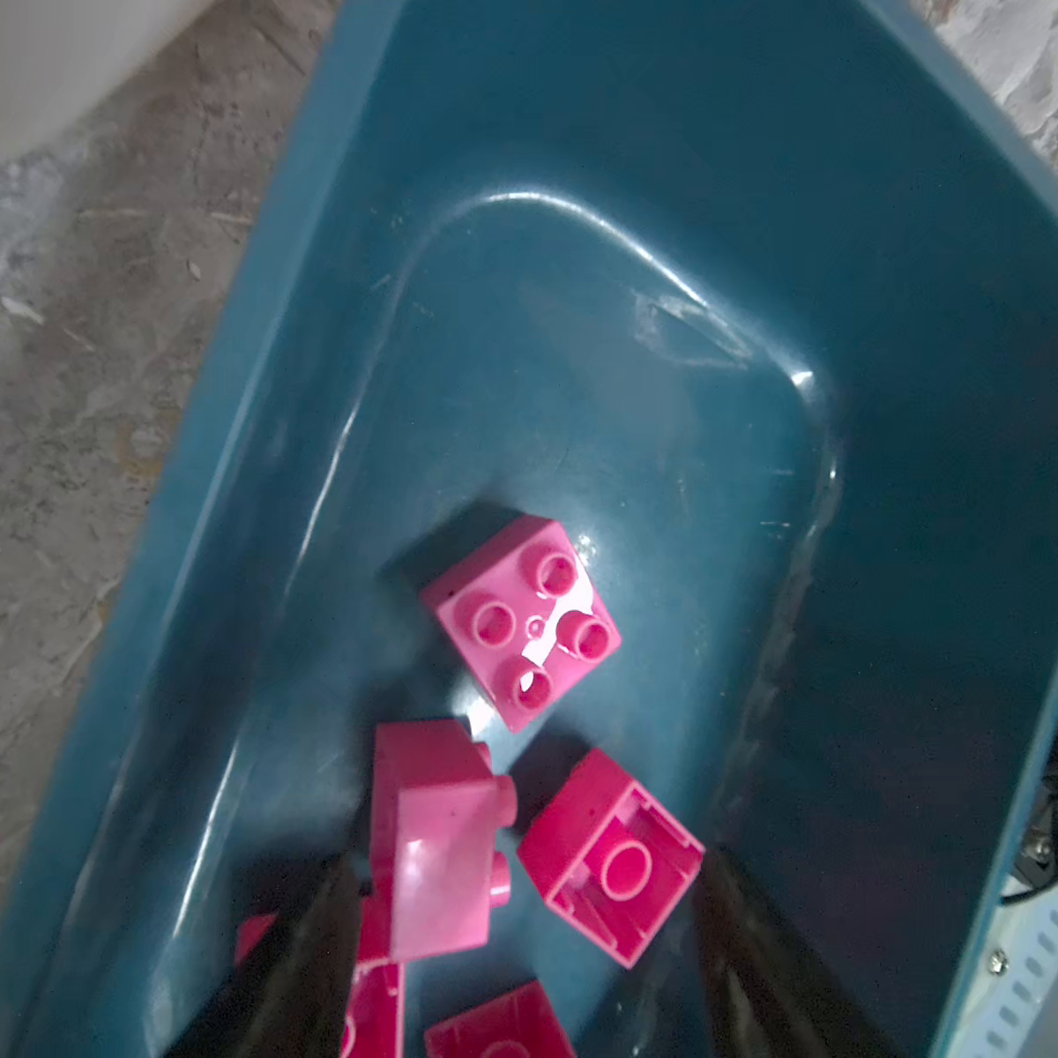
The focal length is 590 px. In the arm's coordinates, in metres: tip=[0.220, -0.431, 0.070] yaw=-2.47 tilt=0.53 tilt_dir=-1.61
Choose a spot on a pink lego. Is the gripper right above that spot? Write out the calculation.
Pink lego: at (609, 857)
Where the gripper would land: (480, 825)
Offset right in the image ~ 0.033 m
Offset up in the image ~ -0.018 m
Image right, in the arm's axes = (cos(yaw), sin(yaw)) = (cos(-2.47), sin(-2.47)) = (-0.783, -0.622)
Image up, in the arm's axes = (-sin(yaw), cos(yaw)) = (0.622, -0.783)
Move = offset right * image right + offset up * image up = 0.033 * (-0.783, -0.622) + (-0.018) * (0.622, -0.783) = (-0.037, -0.006) m
Goal = tip + move = (0.220, -0.431) + (-0.037, -0.006) = (0.183, -0.437) m
Length of the move = sqrt((-0.037)**2 + (-0.006)**2) = 0.037 m
Lined up (within 0.02 m)? 0.037 >= 0.02, so no
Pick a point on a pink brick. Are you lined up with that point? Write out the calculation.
Pink brick: at (510, 1026)
Where the gripper would land: (480, 825)
Offset right in the image ~ 0.016 m
Offset up in the image ~ -0.064 m
Image right, in the arm's axes = (cos(yaw), sin(yaw)) = (cos(-2.47), sin(-2.47)) = (-0.783, -0.622)
Image up, in the arm's axes = (-sin(yaw), cos(yaw)) = (0.622, -0.783)
Move = offset right * image right + offset up * image up = 0.016 * (-0.783, -0.622) + (-0.064) * (0.622, -0.783) = (-0.052, 0.040) m
Goal = tip + move = (0.220, -0.431) + (-0.052, 0.040) = (0.168, -0.391) m
Length of the move = sqrt((-0.052)**2 + 0.040**2) = 0.066 m
Lined up (within 0.02 m)? 0.066 >= 0.02, so no
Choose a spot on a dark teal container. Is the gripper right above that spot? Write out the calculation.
Dark teal container: at (674, 273)
Where the gripper would land: (480, 825)
Offset right in the image ~ 0.058 m
Offset up in the image ~ 0.110 m
Image right, in the arm's axes = (cos(yaw), sin(yaw)) = (cos(-2.47), sin(-2.47)) = (-0.783, -0.622)
Image up, in the arm's axes = (-sin(yaw), cos(yaw)) = (0.622, -0.783)
Move = offset right * image right + offset up * image up = 0.058 * (-0.783, -0.622) + 0.110 * (0.622, -0.783) = (0.023, -0.122) m
Goal = tip + move = (0.220, -0.431) + (0.023, -0.122) = (0.243, -0.553) m
Length of the move = sqrt(0.023**2 + (-0.122)**2) = 0.124 m
Lined up (within 0.02 m)? 0.124 >= 0.02, so no
